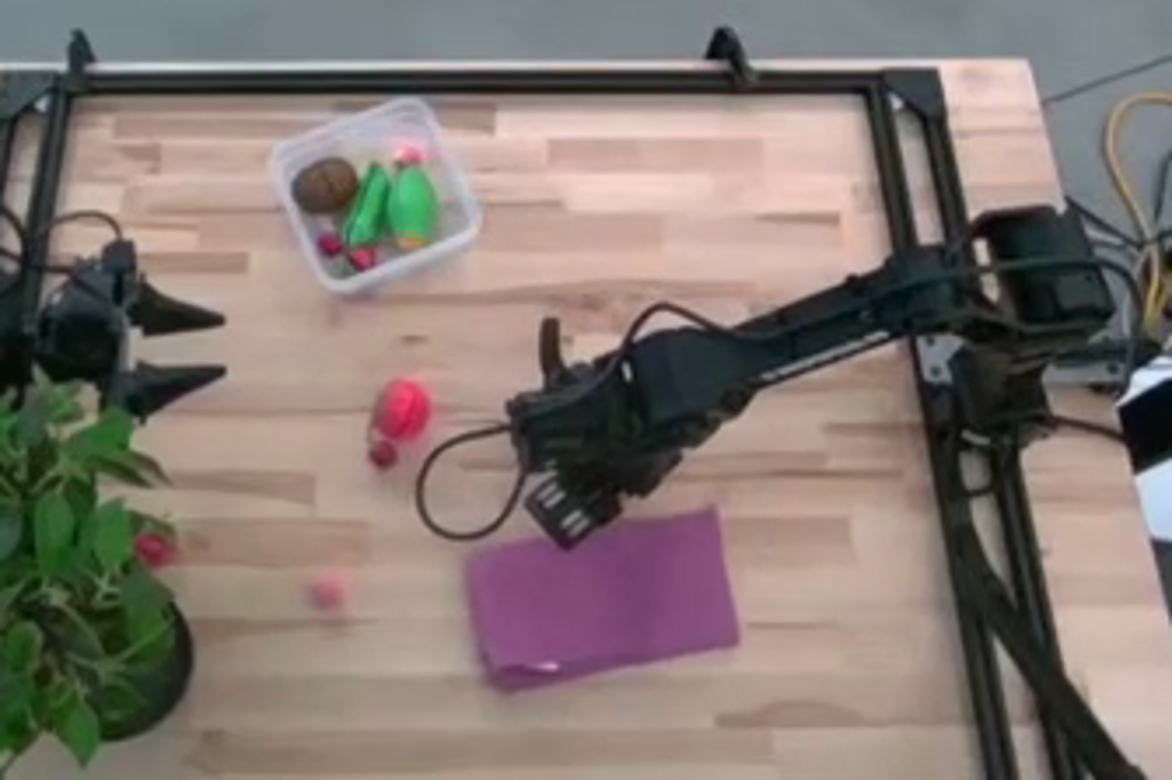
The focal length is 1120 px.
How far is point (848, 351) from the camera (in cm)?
71.9
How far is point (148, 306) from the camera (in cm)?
92.5
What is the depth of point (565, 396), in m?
0.84
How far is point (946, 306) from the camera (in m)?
0.67
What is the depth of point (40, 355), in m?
0.87
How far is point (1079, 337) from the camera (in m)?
0.69
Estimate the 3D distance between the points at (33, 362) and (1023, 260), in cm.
71.0
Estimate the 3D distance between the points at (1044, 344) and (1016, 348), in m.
0.02
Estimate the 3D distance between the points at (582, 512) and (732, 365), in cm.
22.2
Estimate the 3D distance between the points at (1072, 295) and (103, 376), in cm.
69.1
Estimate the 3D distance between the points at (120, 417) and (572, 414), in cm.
34.0
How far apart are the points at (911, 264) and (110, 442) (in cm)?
58.2
